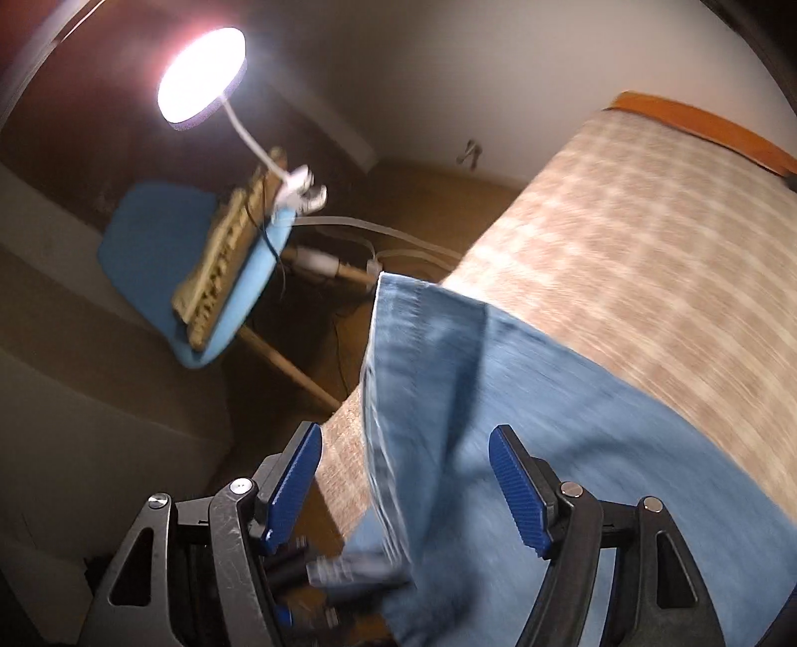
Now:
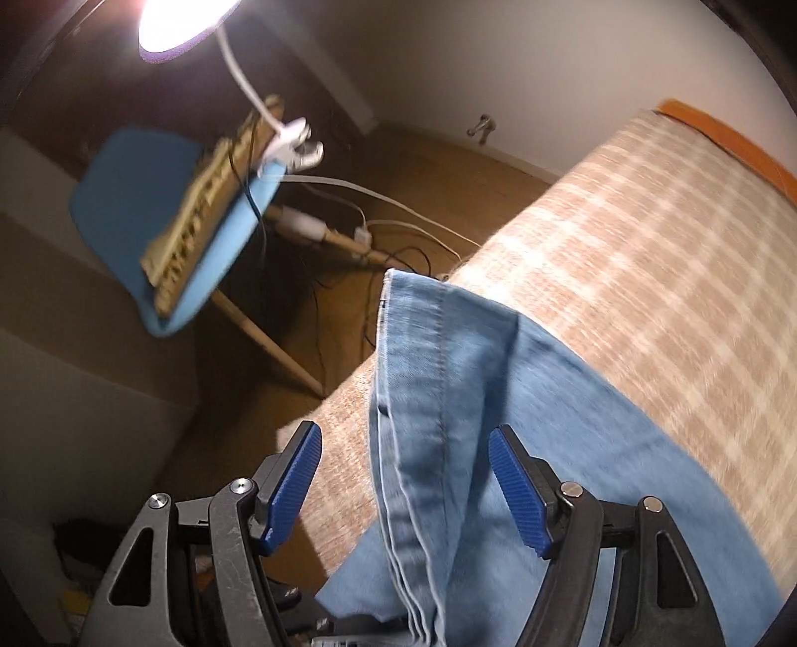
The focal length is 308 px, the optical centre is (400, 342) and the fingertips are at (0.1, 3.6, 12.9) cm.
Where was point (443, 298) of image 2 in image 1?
[420, 292]
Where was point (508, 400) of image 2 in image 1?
[482, 372]
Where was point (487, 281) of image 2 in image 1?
[465, 286]
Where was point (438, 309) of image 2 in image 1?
[416, 300]
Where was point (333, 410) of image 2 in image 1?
[339, 419]
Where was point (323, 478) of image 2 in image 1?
[334, 480]
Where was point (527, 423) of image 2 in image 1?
[500, 389]
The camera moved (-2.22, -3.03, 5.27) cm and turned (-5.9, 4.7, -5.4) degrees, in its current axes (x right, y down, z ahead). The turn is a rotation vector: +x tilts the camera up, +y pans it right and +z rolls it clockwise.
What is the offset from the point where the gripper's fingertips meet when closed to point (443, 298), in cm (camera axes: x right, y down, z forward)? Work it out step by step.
Match in image 1: (420, 292)
Lens distortion: small
Without the rotation = (420, 292) rotated by (5.9, -4.7, 5.4) degrees = (401, 260)
Parallax in x = 401 - 443 = -42 px
Pixels from centre = 401 - 400 = 1 px
Depth = (focal length * move right - pixels from centre * move ahead) / parallax = (308 * (-2.22) - 1 * 5.27) / (-42) = (-683.76 - 5.27) / (-42) = -689.03 / (-42) = 16.4 cm
Right of the camera = (x - centre x) * depth / focal length = (443 - 400) * 16.4 / 308 = 2.3 cm
Down from the camera = (y - centre y) * depth / focal length = (298 - 342) * 16.4 / 308 = -2.3 cm
From the fingertips = (right, down, depth) - fingertips = (2.3, -2.3, 16.4) - (0.1, 3.6, 12.9) = (2.2, -5.9, 3.5) cm
Between the fingers? no
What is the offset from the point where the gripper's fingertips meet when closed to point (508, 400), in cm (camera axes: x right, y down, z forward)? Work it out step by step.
Match in image 1: (482, 372)
Lens distortion: small
Without the rotation = (482, 372) rotated by (5.9, -4.7, 5.4) degrees = (453, 346)
Parallax in x = 453 - 508 = -55 px
Pixels from centre = 453 - 400 = 53 px
Depth = (focal length * move right - pixels from centre * move ahead) / parallax = (308 * (-2.22) - 53 * 5.27) / (-55) = (-683.76 - 279.31) / (-55) = -963.07 / (-55) = 17.5 cm
Right of the camera ≈ 6.5 cm
Down from the camera ≈ 3.5 cm
From the fingertips = (right, down, depth) - fingertips = (6.5, 3.5, 17.5) - (0.1, 3.6, 12.9) = (6.4, -0.1, 4.6) cm
Between the fingers? no
